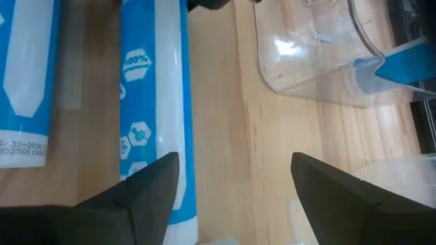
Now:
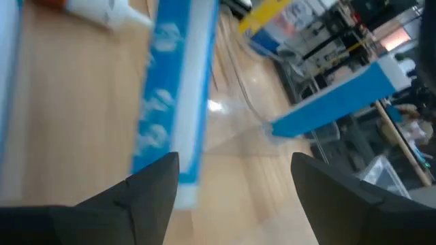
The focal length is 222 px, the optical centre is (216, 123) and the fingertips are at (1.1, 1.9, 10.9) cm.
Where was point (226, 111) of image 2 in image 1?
[303, 50]
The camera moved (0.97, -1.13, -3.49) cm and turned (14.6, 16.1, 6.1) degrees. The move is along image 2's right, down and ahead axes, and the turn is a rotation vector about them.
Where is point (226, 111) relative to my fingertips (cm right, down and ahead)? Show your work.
In image 1: (303, 50)
Lens distortion: small
Without the rotation = (303, 50) rotated by (-14.6, -16.1, -6.1) degrees = (230, 107)
Shift in x = 230 − 226 = 4 px, too small to triangulate
Depth ≈ 36.7 cm
Right of the camera ≈ 1.7 cm
Down from the camera ≈ -1.8 cm
From the fingertips = (right, down, depth) − fingertips = (1.7, -1.8, 36.7) − (1.1, 1.9, 10.9) = (0.6, -3.7, 25.8) cm
Between the fingers? no
